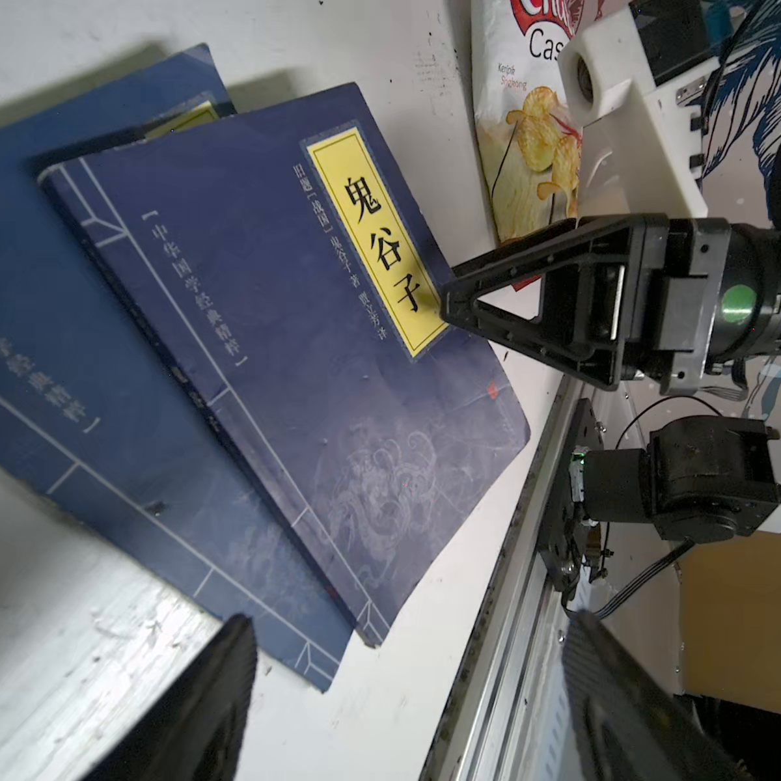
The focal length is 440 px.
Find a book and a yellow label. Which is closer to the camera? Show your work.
Book: at (252, 229), depth ≈ 15.2 cm
Yellow label: at (340, 155), depth ≈ 18.2 cm
Depths: 15.2 < 18.2
Closer to the camera: book
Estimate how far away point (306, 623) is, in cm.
16.3
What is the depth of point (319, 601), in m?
0.169
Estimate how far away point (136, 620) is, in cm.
12.8
